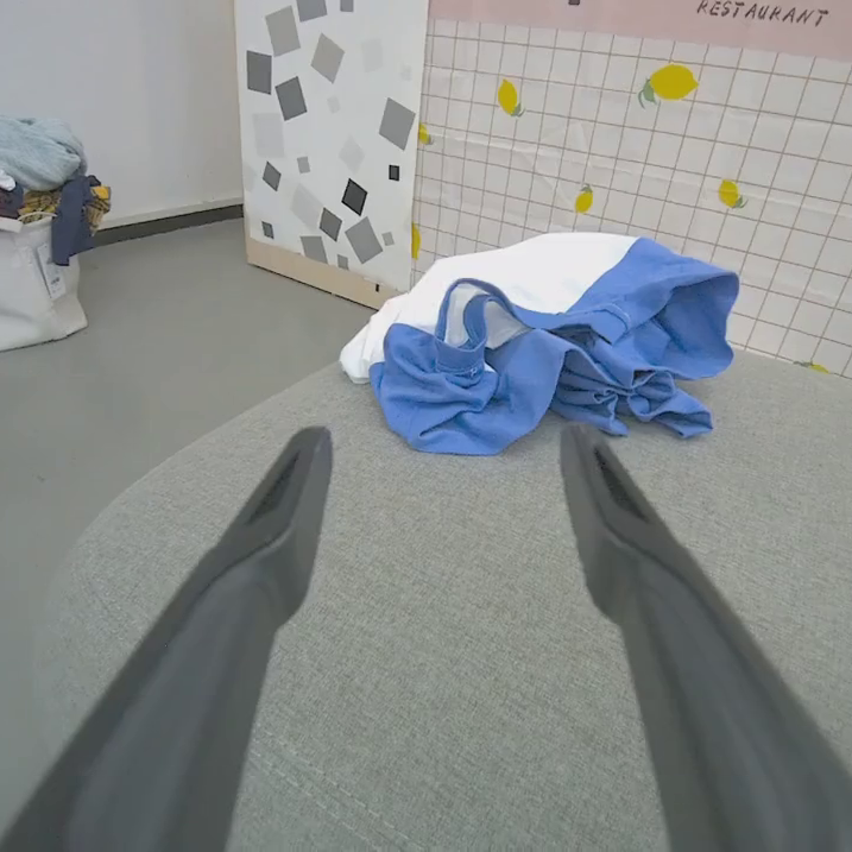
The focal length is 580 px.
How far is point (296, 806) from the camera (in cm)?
21.3
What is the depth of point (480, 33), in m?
1.021
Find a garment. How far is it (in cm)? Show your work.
Location: (561, 324)
Edges: (341, 360), (726, 325)
Size in the image = √((726 - 341)² + (360 - 325)²) = 387 px
True size ≈ 28.1 cm
Distance = focal length × true size / size in the image = 580 × 28.1 / 387 = 42.1 cm
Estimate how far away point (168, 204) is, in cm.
174.5
